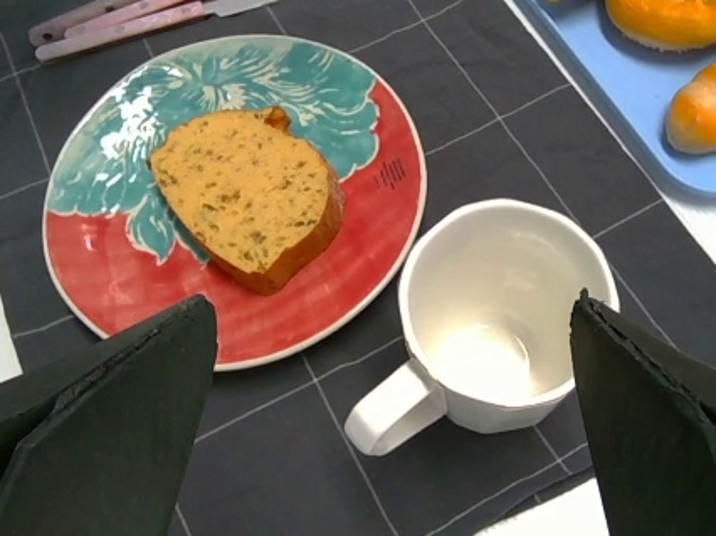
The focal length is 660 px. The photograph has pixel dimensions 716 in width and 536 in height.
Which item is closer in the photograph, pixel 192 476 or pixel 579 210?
pixel 192 476

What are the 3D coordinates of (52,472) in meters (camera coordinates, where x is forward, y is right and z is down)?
(0.088, -0.038, 0.026)

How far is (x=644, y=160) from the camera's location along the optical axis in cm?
38.3

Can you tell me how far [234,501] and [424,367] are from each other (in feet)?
0.480

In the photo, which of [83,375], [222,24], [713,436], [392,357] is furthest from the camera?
[222,24]

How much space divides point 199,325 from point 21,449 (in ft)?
0.200

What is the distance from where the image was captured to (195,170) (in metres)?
0.381

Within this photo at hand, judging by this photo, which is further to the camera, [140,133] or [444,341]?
[140,133]

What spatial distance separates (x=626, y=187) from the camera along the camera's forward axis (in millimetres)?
379

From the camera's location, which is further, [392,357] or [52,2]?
[52,2]

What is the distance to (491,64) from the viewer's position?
16.71 inches

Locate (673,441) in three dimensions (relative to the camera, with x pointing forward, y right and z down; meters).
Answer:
(0.088, 0.043, 0.024)

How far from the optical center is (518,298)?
1.012 feet

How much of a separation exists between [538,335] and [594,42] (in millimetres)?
222

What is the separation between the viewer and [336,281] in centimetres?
36.2

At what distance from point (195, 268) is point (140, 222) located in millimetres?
47

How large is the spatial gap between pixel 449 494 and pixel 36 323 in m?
0.247

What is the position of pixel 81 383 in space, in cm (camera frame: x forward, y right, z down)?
(9.7, -3.9, 1.6)

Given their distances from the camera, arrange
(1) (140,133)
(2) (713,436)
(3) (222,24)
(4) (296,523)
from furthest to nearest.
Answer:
(3) (222,24) → (1) (140,133) → (4) (296,523) → (2) (713,436)

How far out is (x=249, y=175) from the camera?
37.5 centimetres

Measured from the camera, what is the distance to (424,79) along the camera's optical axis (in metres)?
0.426

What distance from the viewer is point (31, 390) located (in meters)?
0.094

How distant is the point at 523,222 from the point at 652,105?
0.642ft
